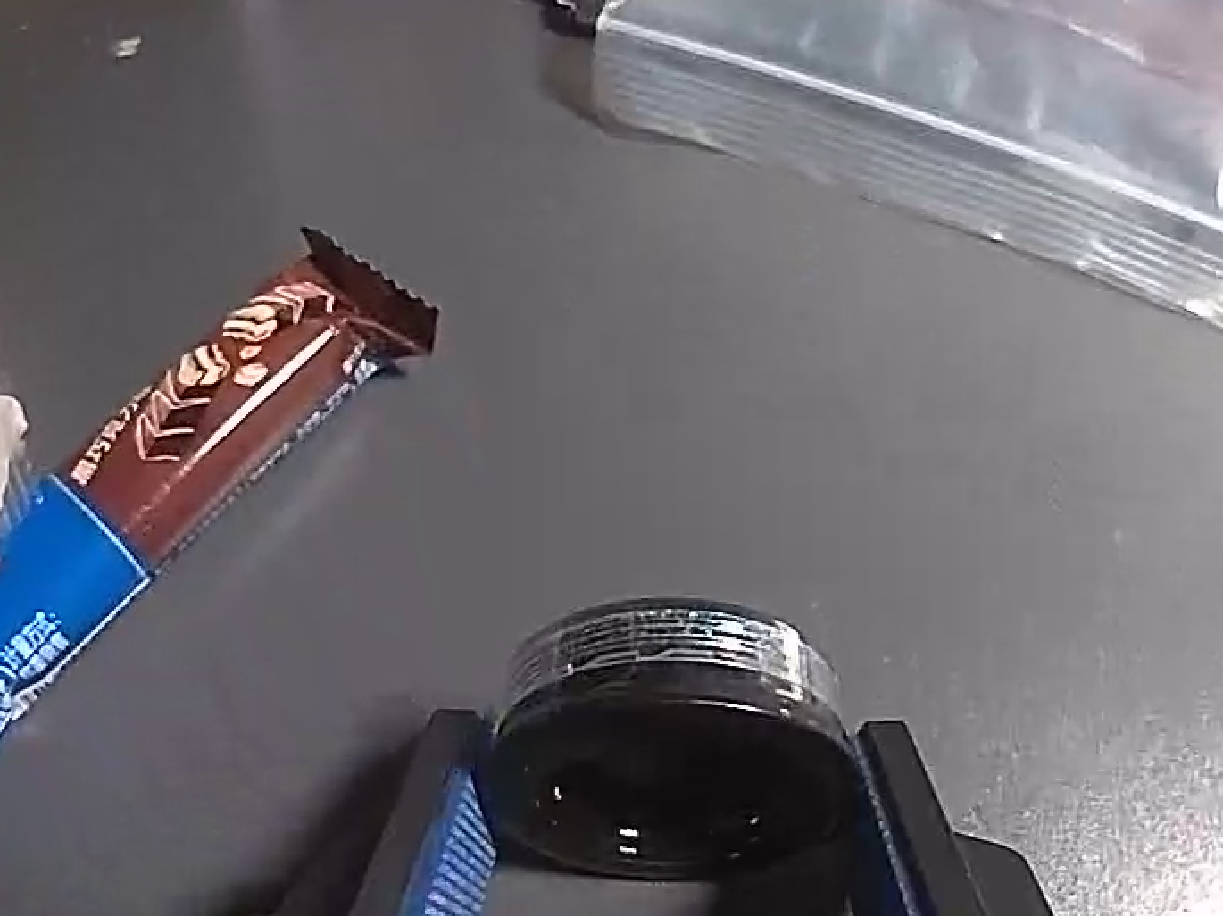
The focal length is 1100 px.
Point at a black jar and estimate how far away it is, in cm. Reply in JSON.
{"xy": [666, 743], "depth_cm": 10.7}
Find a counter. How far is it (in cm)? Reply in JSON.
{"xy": [1015, 502], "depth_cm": 15.9}
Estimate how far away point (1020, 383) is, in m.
0.174
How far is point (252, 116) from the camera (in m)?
0.218
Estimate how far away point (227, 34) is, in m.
0.241
